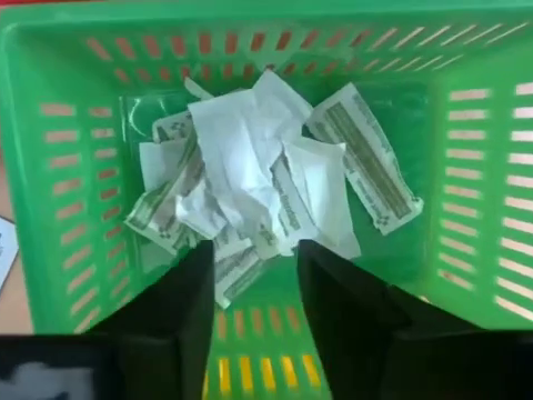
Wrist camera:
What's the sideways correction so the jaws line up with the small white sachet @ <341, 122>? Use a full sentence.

Compared with the fingertips, the small white sachet @ <341, 122> sits off to the side by 3.1 cm right.

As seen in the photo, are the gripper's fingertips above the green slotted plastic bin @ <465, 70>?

No.

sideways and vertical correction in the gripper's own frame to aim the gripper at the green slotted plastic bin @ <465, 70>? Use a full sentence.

Aligning the claw with the green slotted plastic bin @ <465, 70> in the tool frame takes 7.3 cm right and 5.4 cm up.

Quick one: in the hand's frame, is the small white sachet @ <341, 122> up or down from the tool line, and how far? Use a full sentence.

The TCP, moving up or down in the gripper's own frame to center on the small white sachet @ <341, 122>, needs to go 3.5 cm up.

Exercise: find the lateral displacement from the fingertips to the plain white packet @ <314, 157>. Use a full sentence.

The left/right displacement of the plain white packet @ <314, 157> relative to the tool tip is 2.0 cm right.

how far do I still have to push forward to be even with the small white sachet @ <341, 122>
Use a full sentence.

Ignoring sideways offset, the small white sachet @ <341, 122> is ahead of the fingertips along the gripper's axis by 4.1 cm.

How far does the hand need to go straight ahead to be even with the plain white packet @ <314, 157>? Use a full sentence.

The gripper's remaining advance to be level with the plain white packet @ <314, 157> is 3.2 cm.

